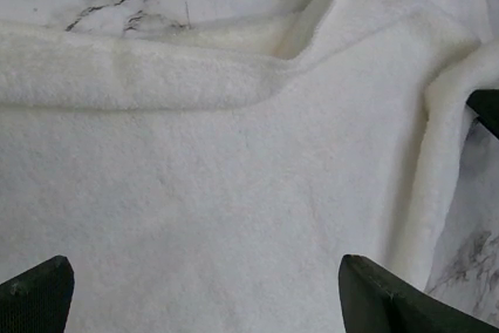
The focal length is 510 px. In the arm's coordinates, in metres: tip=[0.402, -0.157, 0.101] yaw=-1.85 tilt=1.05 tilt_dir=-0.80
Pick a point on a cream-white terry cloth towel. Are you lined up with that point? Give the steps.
Cream-white terry cloth towel: at (216, 156)
Going straight down, the gripper lands at: (74, 244)
Offset right in the image ≈ 0.076 m
Offset up in the image ≈ 0.040 m
Image right, in the arm's axes = (cos(yaw), sin(yaw)) = (cos(-1.85), sin(-1.85)) = (-0.276, -0.961)
Image up, in the arm's axes = (-sin(yaw), cos(yaw)) = (0.961, -0.276)
Move = offset right × image right + offset up × image up = 0.076 × (-0.276, -0.961) + 0.040 × (0.961, -0.276) = (0.017, -0.084) m
New position = tip + move = (0.402, -0.157) + (0.017, -0.084) = (0.419, -0.241) m
Distance to move = √(0.017² + (-0.084)²) = 0.086 m
Lined up (within 0.02 m)? 0.086 ≥ 0.02, so no
